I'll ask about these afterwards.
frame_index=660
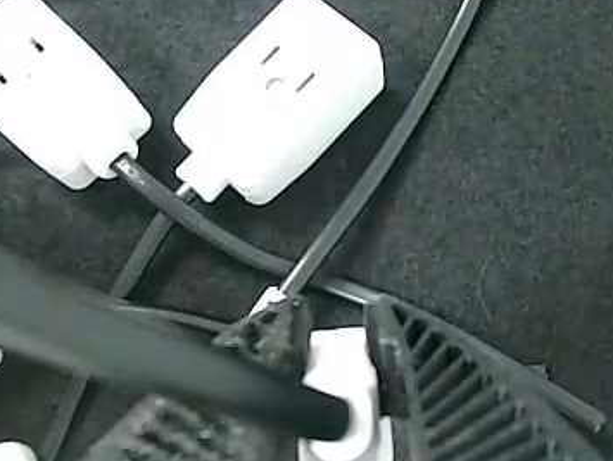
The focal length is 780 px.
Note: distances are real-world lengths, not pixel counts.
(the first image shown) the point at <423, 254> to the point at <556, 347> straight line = 3.9 cm.
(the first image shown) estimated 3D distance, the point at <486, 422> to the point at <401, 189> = 10.6 cm.
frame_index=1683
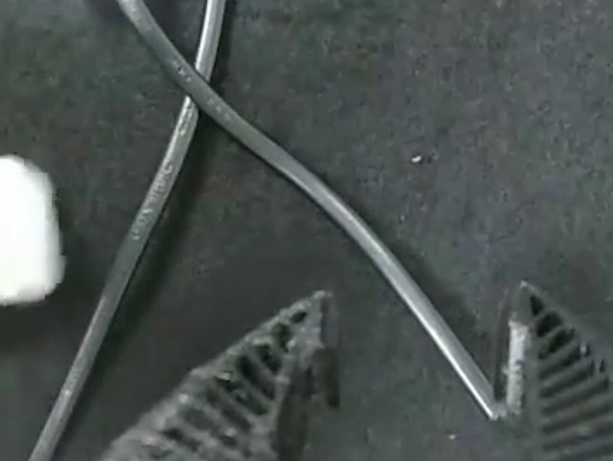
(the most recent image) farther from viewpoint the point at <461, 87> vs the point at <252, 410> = The point at <461, 87>.
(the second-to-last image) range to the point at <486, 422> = 9.8 cm.
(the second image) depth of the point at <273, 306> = 18.3 cm.
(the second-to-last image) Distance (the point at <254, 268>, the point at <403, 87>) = 6.2 cm.
